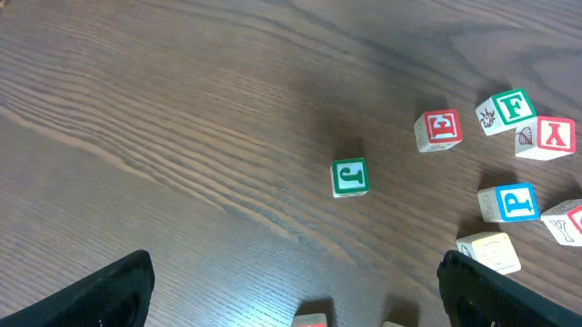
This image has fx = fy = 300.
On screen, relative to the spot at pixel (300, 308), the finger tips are higher.
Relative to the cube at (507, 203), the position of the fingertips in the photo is lower.
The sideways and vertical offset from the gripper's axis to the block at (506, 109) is 189 mm right and 1 mm up.
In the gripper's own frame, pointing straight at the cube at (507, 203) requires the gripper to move down.
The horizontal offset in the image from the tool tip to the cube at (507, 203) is 179 mm right.
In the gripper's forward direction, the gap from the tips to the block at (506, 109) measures 184 mm.
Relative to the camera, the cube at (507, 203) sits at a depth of 243 mm.
